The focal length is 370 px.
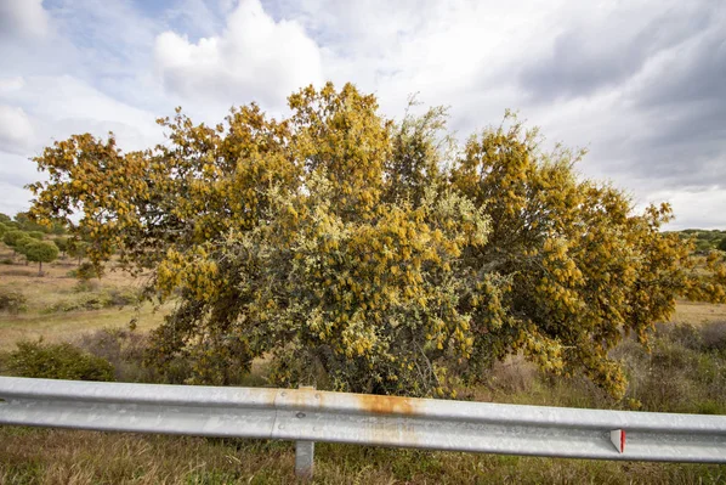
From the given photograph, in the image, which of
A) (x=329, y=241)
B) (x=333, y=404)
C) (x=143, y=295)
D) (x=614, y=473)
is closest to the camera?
(x=333, y=404)

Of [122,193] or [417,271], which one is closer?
[417,271]

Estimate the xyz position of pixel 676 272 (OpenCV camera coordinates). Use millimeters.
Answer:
(4828, 466, 5738)

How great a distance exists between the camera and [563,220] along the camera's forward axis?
5858 millimetres

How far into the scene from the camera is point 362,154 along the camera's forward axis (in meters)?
5.52

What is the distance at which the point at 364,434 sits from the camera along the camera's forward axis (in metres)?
2.57

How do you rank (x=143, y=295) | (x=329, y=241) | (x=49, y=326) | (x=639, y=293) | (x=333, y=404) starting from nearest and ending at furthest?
(x=333, y=404) < (x=329, y=241) < (x=639, y=293) < (x=143, y=295) < (x=49, y=326)

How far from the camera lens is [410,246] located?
4.48m

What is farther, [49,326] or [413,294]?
[49,326]

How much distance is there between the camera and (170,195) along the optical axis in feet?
22.1

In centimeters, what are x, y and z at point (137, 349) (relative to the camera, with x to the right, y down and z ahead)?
(-702, 333, 1164)

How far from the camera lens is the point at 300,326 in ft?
15.9

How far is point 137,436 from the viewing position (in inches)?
149

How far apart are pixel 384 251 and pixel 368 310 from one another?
112cm

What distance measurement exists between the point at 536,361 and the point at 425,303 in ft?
8.43

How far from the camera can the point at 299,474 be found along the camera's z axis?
106 inches

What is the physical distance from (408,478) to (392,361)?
193 cm

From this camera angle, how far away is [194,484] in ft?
8.30

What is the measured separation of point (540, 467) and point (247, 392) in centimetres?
261

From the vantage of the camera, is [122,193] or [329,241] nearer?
[329,241]

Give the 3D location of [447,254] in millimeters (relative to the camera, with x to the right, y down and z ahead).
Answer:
(1195, 171, 5281)

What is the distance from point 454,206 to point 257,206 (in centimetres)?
321

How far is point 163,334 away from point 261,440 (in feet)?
13.4
